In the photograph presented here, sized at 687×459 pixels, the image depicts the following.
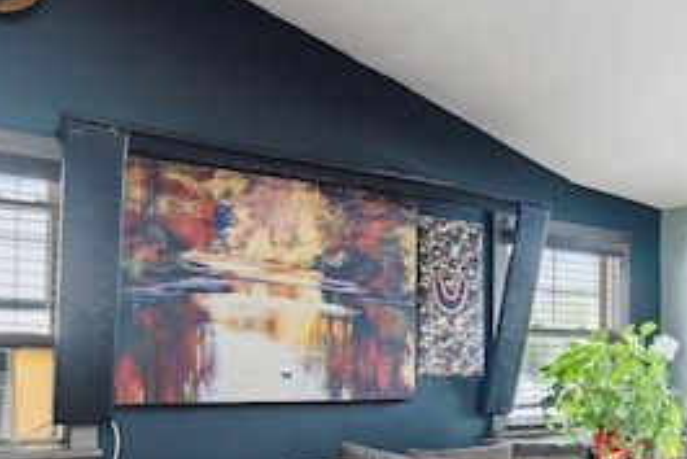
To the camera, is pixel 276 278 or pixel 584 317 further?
pixel 584 317

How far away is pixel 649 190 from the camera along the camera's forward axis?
12.8 ft

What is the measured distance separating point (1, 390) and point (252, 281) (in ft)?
3.00

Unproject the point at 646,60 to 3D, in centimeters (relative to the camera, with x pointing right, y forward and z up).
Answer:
(118, 287, 66)

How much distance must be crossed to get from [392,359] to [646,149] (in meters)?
1.57

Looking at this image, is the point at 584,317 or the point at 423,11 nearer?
the point at 423,11

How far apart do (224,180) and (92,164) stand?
47 cm

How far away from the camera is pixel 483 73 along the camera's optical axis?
3.29m

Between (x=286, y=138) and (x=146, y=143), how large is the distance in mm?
570

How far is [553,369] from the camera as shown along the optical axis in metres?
3.44

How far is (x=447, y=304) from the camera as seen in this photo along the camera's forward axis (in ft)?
11.6

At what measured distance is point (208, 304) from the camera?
309 centimetres

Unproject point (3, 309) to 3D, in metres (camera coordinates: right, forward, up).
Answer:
(-1.10, 2.90, -0.30)

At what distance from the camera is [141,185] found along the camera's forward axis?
10.1 feet

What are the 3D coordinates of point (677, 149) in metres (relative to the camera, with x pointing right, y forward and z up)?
(1.57, 3.39, 0.39)

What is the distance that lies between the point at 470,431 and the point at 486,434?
92mm

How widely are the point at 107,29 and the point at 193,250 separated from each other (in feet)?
2.72

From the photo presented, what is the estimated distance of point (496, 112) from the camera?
354 centimetres

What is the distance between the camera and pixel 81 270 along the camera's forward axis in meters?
2.88

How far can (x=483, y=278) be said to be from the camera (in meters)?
3.64
